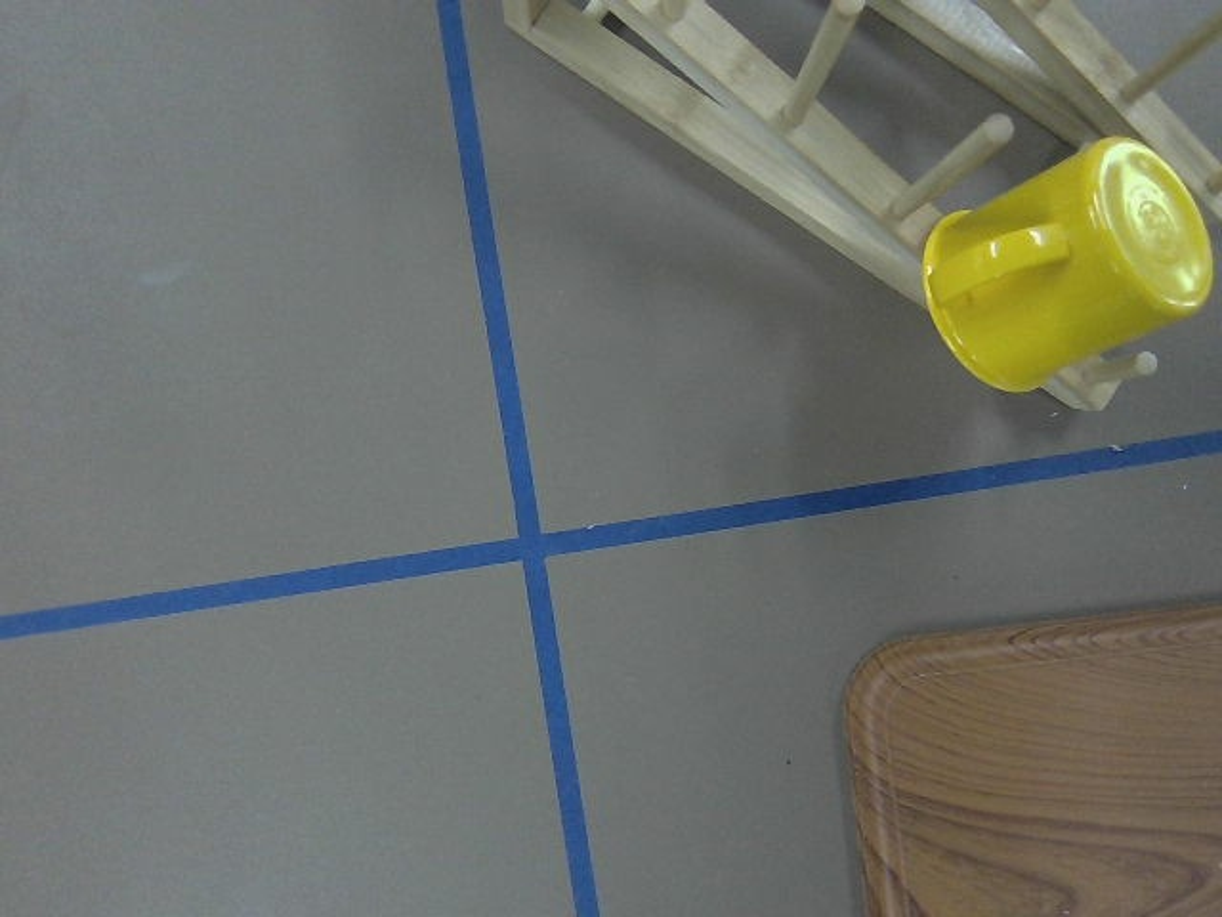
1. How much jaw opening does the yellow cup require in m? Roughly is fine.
I'd say 0.06 m.
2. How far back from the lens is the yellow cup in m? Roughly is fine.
Somewhere near 0.28 m.
